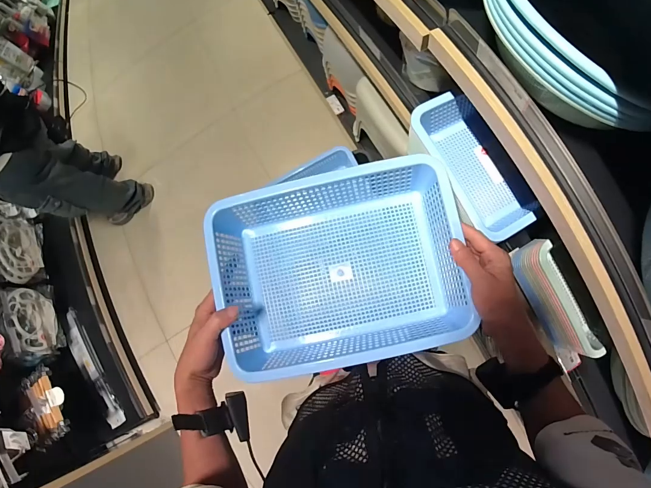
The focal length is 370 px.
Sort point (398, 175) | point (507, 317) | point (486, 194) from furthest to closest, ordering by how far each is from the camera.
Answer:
point (486, 194)
point (398, 175)
point (507, 317)

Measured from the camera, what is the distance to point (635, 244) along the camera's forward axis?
1.022 ft

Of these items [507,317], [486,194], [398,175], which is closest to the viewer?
[507,317]

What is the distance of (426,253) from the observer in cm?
50.6

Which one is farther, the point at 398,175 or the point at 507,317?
the point at 398,175

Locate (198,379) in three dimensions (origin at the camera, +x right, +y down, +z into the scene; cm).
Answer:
(-17.6, 17.7, 45.4)

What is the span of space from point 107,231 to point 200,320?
5.340 feet

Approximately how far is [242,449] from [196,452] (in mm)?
80

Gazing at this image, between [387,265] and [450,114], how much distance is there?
275 millimetres

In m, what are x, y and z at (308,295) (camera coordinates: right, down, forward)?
(-0.024, 0.072, 0.519)

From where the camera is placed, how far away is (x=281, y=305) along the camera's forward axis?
1.716ft

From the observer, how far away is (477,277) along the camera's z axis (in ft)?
1.259

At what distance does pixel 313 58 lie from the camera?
1.560 metres

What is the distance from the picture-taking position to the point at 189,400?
0.436 m

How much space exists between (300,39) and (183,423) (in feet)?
5.411

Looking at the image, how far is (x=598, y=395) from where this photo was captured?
0.581m

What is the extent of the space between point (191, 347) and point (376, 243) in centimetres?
29.0

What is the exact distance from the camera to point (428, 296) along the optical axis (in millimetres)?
498

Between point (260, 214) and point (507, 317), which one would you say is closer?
point (507, 317)

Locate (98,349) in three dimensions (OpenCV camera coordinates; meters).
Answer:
(-1.111, 0.486, 1.485)

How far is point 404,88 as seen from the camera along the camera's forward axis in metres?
0.740

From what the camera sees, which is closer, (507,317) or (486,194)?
(507,317)

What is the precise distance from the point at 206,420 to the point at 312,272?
0.836ft
